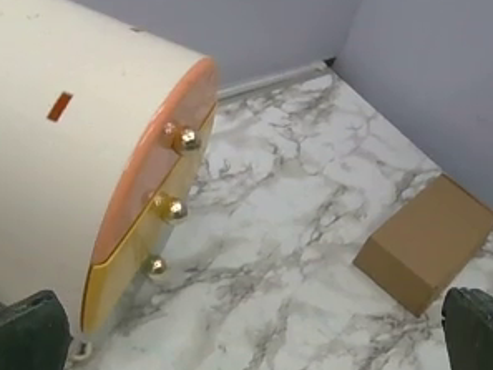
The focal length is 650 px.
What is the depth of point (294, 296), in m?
0.689
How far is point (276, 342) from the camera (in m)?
0.642
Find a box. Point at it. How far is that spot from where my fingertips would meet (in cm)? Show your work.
Where the fingertips would meet: pixel (255, 303), depth ≈ 14.9 cm
Box: pixel (415, 254), depth ≈ 71.4 cm
Forward = object depth − fingertip depth = 71.4 − 14.9 = 56.5 cm
Right of the fingertips ≈ 14.9 cm
Down from the fingertips ≈ 1.6 cm
Straight-line distance = √(forward² + right² + down²) = √(56.5² + 14.9² + 1.6²) = 58.5 cm
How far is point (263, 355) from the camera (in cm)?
62.7
